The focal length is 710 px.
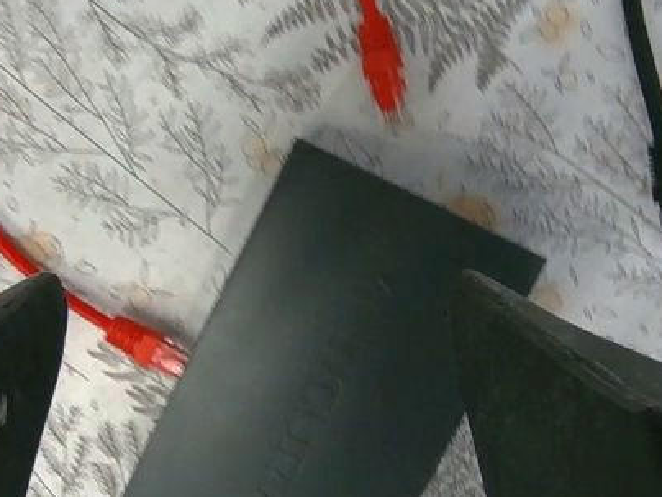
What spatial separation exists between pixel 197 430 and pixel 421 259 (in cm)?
10.4

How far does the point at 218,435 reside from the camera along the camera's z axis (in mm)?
266

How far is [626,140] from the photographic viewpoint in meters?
0.278

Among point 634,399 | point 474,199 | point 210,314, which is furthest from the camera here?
point 474,199

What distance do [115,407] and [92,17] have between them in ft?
0.520

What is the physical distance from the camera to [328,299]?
26.0 centimetres

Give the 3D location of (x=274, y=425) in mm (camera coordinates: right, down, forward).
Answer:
(-22, 65, 266)

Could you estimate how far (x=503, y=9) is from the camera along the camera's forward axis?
0.271 meters

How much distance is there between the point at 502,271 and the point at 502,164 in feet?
0.147

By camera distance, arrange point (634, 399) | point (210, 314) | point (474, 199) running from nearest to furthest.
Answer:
point (634, 399), point (210, 314), point (474, 199)

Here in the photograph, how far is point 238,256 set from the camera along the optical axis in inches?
10.12

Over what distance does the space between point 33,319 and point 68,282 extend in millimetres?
165

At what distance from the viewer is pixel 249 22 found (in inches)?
10.60

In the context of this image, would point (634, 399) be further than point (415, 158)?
No

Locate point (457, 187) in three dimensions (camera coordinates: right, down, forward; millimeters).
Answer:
(48, -24, 280)

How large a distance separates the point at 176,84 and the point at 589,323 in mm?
186

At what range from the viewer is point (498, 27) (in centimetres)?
27.2

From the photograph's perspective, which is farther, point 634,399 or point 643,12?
point 643,12

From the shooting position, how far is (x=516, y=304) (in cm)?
12.4

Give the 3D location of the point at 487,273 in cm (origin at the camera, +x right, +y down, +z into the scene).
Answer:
(5.5, 0.8, 26.0)

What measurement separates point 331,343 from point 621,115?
14.0 cm

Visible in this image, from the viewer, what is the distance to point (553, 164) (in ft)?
0.916
